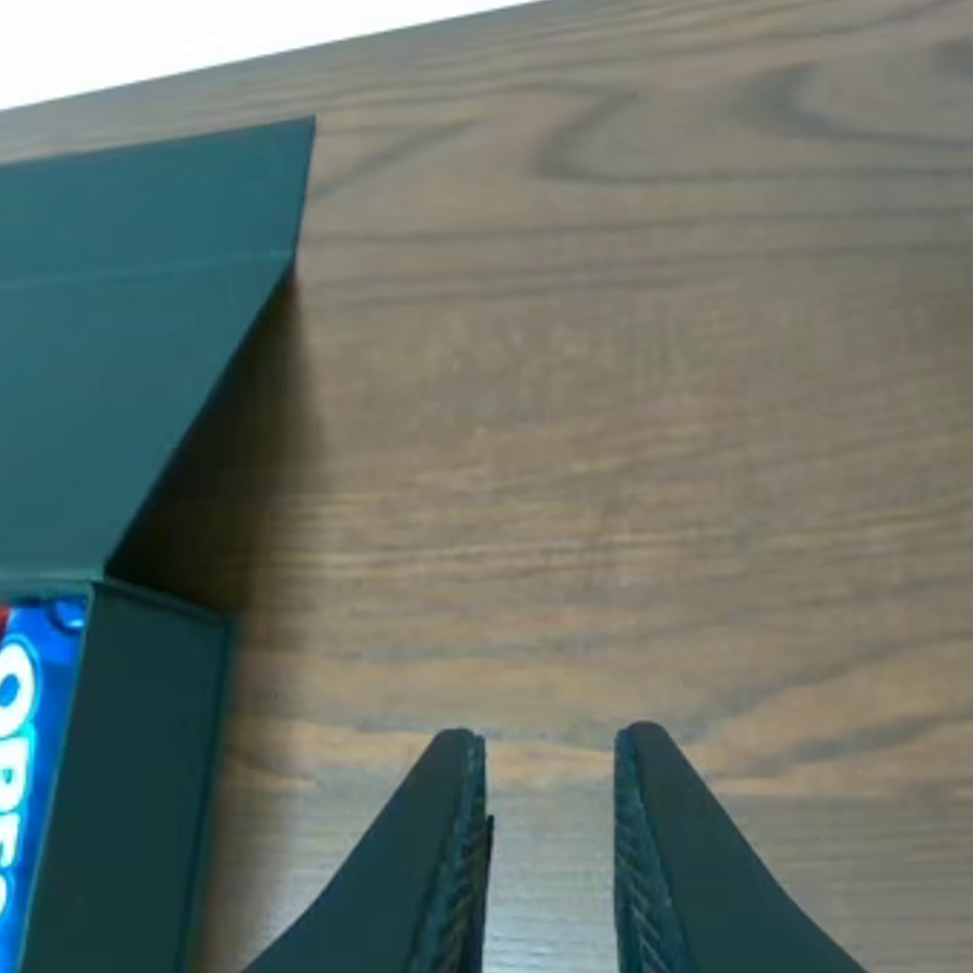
Would the gripper still be short of the blue Oreo packet after advancing 60 millimeters in the direction it points? Answer yes or no.
Answer:
yes
How far left or right of the fingertips is the blue Oreo packet, in mm?
Answer:
The arm's lateral step to align the jaws with the blue Oreo packet is 165 millimeters left.
